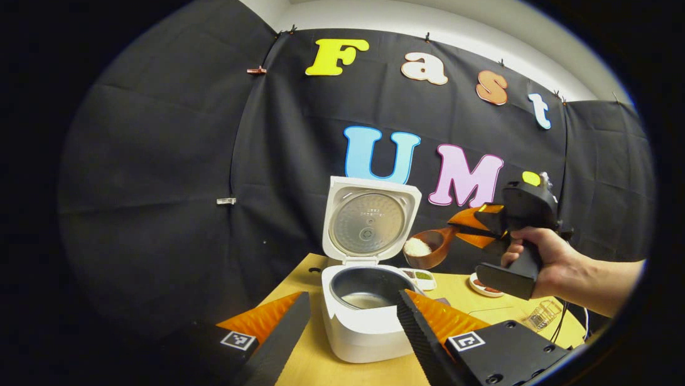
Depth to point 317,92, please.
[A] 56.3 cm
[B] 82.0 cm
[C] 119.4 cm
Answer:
B
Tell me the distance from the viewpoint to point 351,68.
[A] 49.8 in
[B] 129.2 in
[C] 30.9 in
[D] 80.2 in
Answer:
C
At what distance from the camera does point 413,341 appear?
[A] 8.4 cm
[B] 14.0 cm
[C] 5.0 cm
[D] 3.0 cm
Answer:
A
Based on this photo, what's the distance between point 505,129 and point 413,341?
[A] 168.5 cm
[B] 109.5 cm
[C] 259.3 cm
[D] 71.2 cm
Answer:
B
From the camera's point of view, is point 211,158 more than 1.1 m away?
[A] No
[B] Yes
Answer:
A
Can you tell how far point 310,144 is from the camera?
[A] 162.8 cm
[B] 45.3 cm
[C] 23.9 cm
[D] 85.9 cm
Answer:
D
